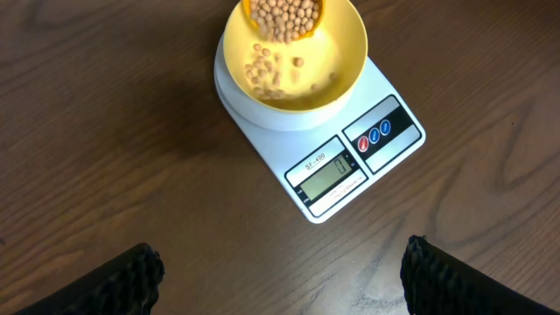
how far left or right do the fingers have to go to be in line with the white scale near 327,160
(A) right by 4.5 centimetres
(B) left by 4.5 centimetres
A
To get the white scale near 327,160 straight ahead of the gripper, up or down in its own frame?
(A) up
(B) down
B
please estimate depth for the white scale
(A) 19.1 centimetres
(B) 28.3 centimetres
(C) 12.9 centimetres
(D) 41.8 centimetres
B
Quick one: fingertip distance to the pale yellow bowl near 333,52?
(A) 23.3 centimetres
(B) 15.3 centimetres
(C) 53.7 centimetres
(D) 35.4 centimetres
A
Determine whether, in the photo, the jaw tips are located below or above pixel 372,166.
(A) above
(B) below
B
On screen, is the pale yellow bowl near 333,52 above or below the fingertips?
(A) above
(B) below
A
